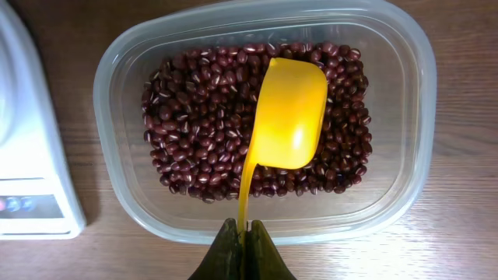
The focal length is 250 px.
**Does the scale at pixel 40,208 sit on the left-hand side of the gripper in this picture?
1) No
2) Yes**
2

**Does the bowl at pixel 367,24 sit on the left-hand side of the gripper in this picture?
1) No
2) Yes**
1

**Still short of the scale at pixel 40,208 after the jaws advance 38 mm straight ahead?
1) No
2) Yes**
2

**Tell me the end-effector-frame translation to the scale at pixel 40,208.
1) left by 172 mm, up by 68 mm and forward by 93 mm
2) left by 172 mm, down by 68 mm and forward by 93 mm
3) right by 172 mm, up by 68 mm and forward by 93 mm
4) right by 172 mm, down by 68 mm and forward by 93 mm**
2

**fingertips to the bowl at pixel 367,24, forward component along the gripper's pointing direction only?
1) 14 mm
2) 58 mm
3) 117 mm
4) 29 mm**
3

